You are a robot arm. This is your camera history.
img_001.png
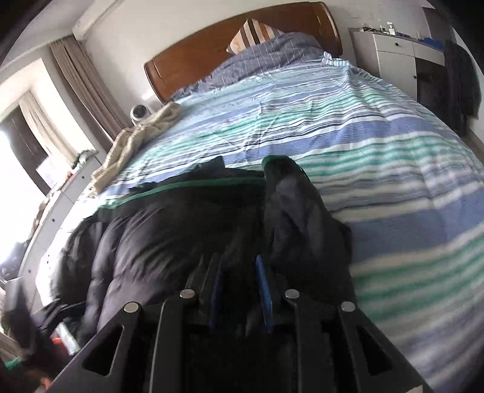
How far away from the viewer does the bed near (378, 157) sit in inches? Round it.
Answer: about 9 inches
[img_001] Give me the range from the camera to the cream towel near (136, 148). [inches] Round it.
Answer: about 28 inches
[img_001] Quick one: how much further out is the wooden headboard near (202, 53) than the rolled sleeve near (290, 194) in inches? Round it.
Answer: about 41 inches
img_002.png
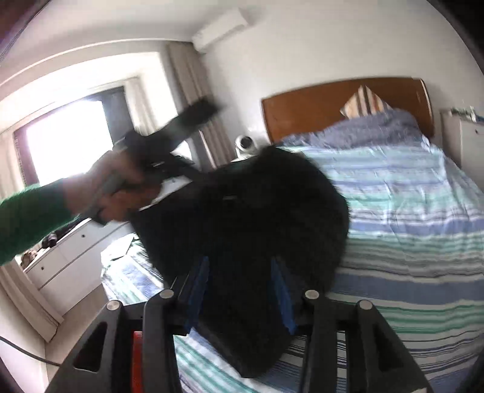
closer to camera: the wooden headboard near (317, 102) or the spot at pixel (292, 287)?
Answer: the spot at pixel (292, 287)
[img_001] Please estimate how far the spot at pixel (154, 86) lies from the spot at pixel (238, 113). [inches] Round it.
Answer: about 62 inches
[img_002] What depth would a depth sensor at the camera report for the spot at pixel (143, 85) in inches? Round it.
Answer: about 81 inches
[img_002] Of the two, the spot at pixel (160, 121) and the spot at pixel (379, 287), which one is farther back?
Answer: the spot at pixel (160, 121)
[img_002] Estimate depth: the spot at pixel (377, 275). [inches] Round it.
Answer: about 11 inches
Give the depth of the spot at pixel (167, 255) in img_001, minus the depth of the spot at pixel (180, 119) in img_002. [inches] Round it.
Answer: -2 inches
